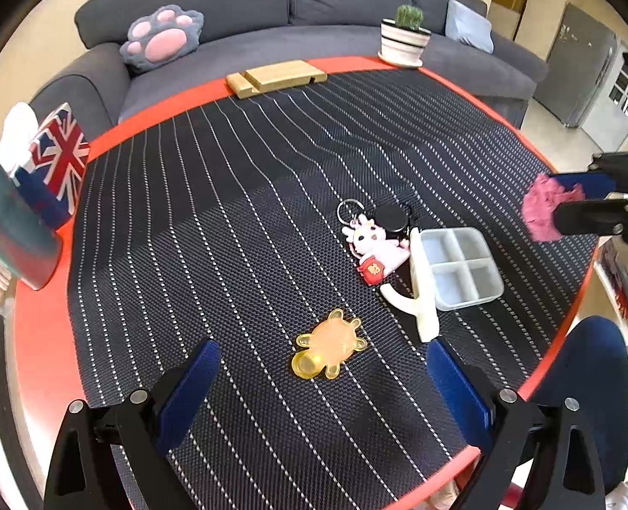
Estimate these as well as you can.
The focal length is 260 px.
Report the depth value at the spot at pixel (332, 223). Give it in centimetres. Roughly 18.1 centimetres
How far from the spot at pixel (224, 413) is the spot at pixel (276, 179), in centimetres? Roughly 16.6 centimetres
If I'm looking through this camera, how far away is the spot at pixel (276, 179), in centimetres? Roughly 19.6 centimetres
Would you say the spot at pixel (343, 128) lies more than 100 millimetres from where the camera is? Yes
